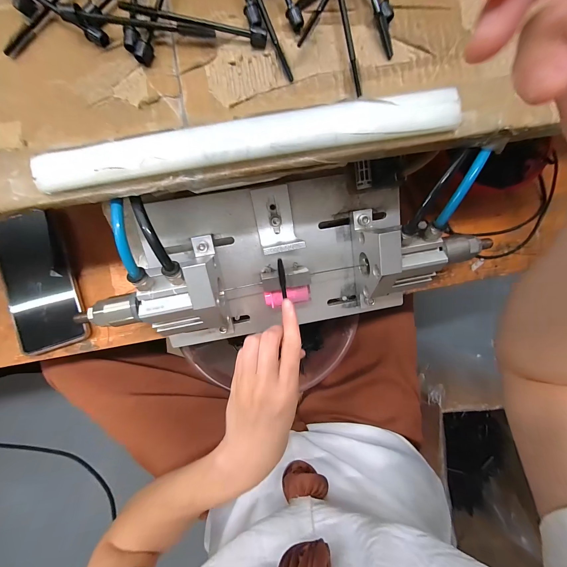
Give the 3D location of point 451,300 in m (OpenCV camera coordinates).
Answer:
(0.437, 0.044, 0.673)

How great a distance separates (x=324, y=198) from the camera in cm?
27.6

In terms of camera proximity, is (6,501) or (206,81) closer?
(206,81)

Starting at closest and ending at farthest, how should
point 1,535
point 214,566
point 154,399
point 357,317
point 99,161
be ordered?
1. point 99,161
2. point 214,566
3. point 154,399
4. point 357,317
5. point 1,535

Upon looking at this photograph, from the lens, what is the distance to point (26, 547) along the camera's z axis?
1.409 meters

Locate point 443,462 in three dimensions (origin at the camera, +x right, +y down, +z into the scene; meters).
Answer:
(0.352, 0.394, 0.569)

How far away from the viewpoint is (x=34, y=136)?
187 millimetres

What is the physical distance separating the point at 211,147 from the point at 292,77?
81mm

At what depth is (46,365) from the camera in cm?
38.0

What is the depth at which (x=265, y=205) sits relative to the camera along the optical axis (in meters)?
0.264

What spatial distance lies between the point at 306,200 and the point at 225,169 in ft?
0.365

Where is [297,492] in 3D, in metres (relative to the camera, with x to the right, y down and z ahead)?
(0.015, 0.221, 0.275)

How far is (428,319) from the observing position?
0.732 meters

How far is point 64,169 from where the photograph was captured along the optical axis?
174mm

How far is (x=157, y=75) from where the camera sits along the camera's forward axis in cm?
19.0

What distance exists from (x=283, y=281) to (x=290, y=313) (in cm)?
3.0

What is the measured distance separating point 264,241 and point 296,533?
273 millimetres

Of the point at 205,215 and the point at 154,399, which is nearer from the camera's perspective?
the point at 205,215

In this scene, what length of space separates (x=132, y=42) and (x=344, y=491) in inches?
18.56

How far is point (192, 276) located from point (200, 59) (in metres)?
0.160

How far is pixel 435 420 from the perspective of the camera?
0.583 metres

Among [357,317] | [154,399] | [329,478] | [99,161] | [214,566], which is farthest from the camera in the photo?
[357,317]

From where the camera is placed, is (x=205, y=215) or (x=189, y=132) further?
(x=205, y=215)
